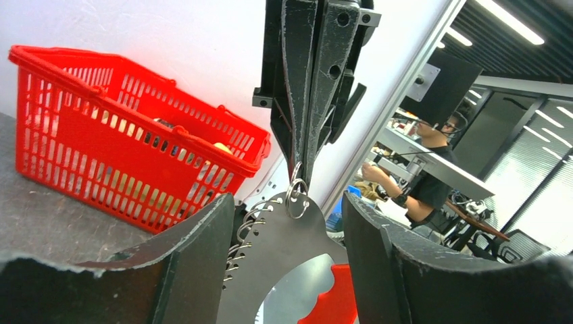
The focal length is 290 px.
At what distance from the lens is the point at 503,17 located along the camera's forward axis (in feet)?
10.295

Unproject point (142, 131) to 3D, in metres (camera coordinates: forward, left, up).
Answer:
(0.523, 0.268, 0.055)

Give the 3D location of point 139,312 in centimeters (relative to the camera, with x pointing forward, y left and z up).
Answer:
(5.8, 3.0, -3.0)

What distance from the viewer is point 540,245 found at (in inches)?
125.83

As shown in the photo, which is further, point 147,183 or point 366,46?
point 366,46

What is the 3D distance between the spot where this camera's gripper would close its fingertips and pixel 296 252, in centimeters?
5.1

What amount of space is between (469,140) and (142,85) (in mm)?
5179

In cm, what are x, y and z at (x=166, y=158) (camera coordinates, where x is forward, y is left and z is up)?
(52.0, 22.3, 0.7)

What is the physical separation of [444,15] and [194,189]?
0.751 meters

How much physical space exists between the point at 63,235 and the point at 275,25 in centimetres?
52.1

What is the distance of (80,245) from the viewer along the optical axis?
49.1 centimetres

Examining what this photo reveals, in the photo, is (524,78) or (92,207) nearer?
(92,207)

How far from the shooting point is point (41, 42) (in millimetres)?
720

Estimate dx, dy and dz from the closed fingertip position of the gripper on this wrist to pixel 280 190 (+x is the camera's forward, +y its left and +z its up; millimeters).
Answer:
(398, 19, -34)

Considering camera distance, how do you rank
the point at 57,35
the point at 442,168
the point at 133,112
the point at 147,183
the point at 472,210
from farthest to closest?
the point at 472,210 → the point at 442,168 → the point at 57,35 → the point at 147,183 → the point at 133,112

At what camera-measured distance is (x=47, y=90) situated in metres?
0.490

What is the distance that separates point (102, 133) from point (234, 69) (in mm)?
380

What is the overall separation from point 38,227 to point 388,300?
0.604 metres

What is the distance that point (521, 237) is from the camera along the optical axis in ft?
10.946

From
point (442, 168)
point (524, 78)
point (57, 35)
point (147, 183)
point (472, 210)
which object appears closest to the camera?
point (147, 183)

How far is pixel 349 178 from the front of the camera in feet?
2.913

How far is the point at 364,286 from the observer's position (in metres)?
0.106

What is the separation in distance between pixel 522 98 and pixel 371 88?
482.3 cm

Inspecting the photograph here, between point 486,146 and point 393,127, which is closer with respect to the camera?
point 393,127

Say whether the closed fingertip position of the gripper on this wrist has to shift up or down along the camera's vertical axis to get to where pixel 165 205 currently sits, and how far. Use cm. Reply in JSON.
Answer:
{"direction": "down", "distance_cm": 6.5}

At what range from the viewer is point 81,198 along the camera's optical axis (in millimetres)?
566

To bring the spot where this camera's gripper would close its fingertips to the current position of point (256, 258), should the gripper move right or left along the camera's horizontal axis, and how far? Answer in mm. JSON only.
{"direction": "left", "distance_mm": 20}
